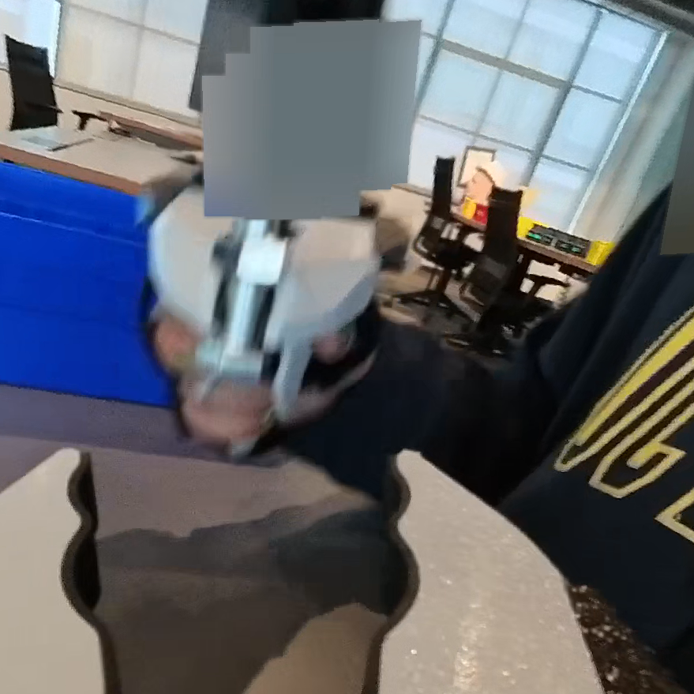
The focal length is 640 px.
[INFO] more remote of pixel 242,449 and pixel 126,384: Pixel 126,384.
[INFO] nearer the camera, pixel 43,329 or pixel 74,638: Pixel 74,638.
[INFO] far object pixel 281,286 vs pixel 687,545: Pixel 687,545.
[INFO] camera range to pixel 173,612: 9.3 in.
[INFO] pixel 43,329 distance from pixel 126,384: 2.5 in.
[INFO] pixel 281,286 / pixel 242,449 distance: 5.3 in.
